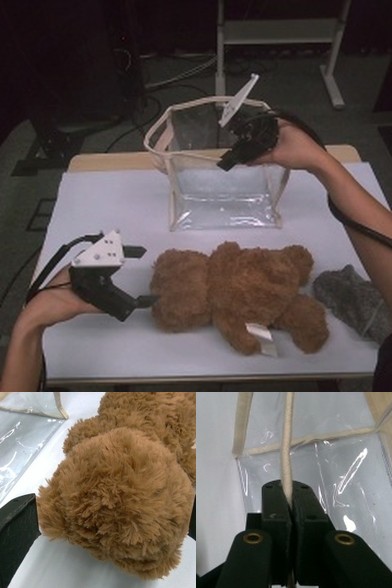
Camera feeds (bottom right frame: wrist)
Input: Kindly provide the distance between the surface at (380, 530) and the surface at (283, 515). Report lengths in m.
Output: 0.254 meters
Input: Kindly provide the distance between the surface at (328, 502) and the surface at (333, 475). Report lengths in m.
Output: 0.036 meters
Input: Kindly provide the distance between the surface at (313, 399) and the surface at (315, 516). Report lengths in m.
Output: 0.301 meters
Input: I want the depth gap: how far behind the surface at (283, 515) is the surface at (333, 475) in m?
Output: 0.237 meters
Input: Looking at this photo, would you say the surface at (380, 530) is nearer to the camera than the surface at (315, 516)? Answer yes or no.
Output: No
